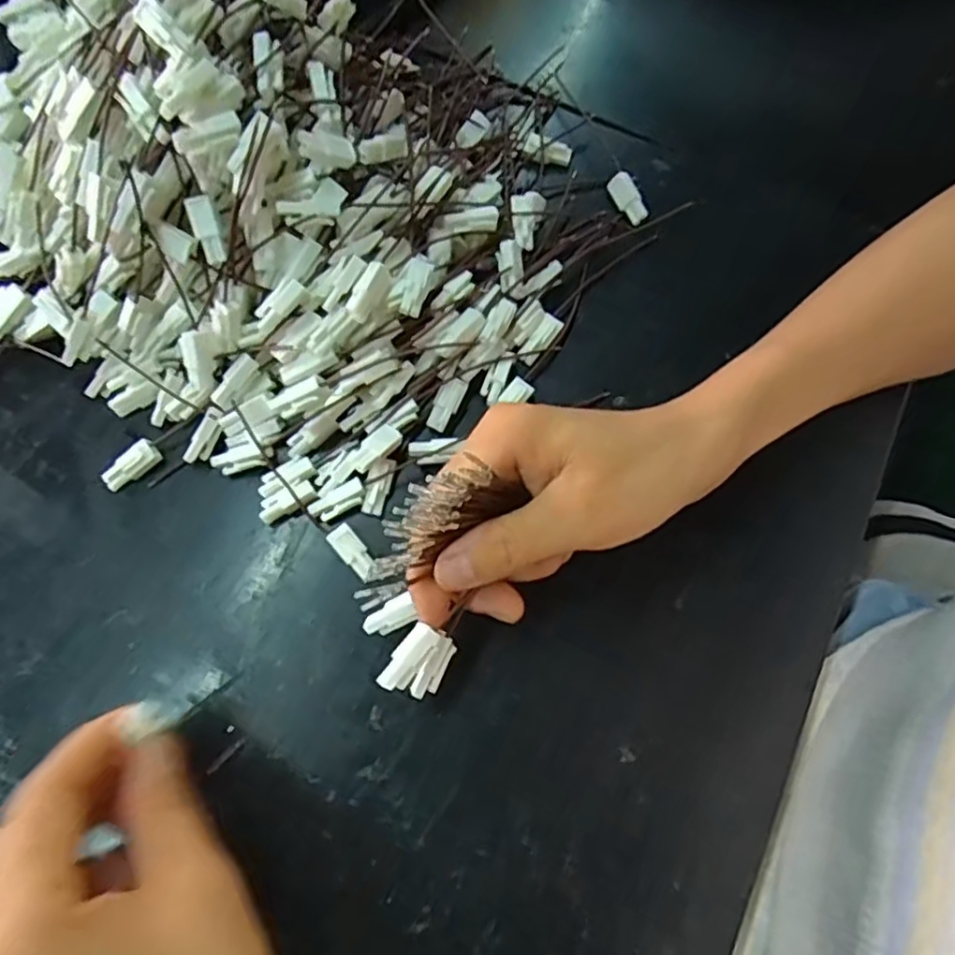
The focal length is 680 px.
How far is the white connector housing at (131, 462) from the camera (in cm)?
29.5
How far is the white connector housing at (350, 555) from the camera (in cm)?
28.7
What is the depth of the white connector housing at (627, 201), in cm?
33.4
